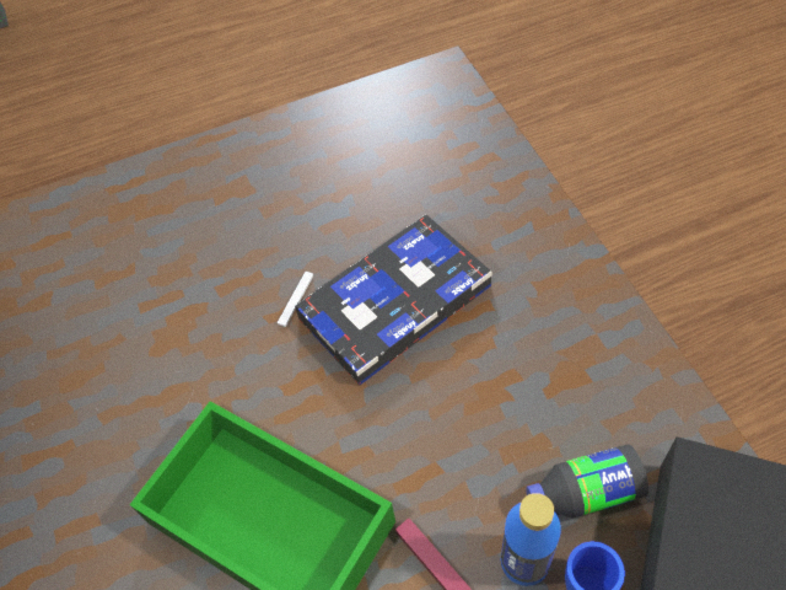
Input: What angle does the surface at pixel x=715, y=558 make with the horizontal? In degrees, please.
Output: 0
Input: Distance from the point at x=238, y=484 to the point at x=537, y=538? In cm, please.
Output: 36
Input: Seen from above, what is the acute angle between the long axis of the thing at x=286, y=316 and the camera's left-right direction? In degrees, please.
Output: 68
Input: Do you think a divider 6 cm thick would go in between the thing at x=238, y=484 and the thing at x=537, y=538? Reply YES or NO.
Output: YES
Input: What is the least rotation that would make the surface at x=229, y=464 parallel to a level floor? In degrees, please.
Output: 0
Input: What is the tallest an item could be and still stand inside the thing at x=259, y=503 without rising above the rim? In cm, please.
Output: 5
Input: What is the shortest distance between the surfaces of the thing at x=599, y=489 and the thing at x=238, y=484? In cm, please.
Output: 14
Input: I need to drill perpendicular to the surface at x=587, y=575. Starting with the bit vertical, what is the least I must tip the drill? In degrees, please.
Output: 0
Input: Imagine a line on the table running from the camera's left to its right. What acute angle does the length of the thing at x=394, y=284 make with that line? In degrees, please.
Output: 39
